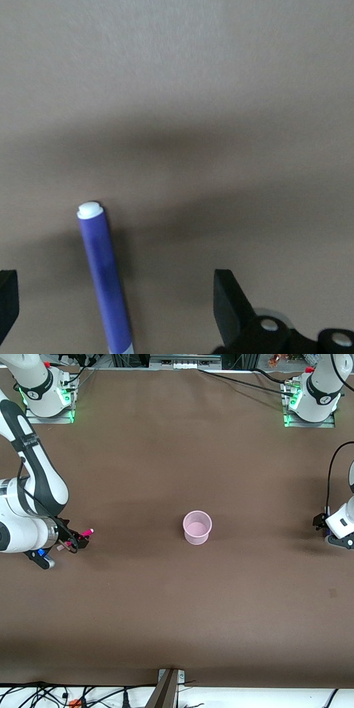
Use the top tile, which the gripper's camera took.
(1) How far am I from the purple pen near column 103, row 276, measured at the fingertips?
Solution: 3.3 centimeters
